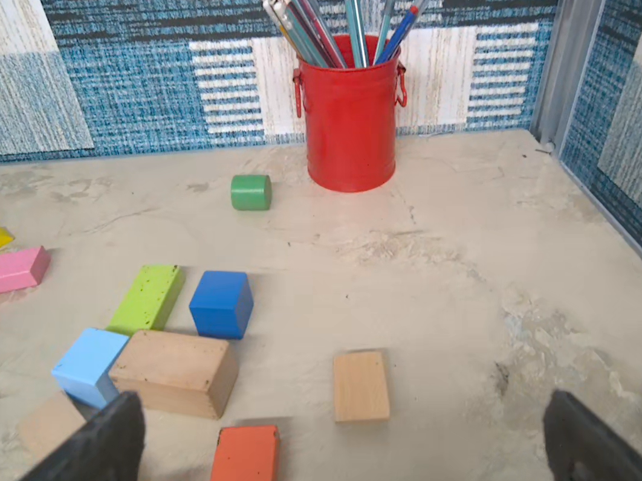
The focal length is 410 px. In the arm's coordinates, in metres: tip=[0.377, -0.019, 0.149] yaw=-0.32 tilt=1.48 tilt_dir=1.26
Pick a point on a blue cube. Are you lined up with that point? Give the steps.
Blue cube: pixel (83, 365)
Spot straight below the gripper: below the picture
Gap right in the picture ~ -0.150 m
Gap up in the picture ~ 0.088 m
Picture right, in the arm's axes = (cos(yaw), sin(yaw)) = (cos(-0.32), sin(-0.32)) = (0.949, -0.315)
Picture up, in the arm's axes = (-sin(yaw), cos(yaw)) = (0.315, 0.949)
Move = gap right * picture right + gap up * picture up = -0.150 * (0.949, -0.315) + 0.088 * (0.315, 0.949) = (-0.115, 0.131) m
New position = tip + move = (0.377, -0.019) + (-0.115, 0.131) = (0.262, 0.112) m
Length of the move = sqrt((-0.115)**2 + 0.131**2) = 0.174 m
Lined up (within 0.02 m)? 0.174 >= 0.02, so no
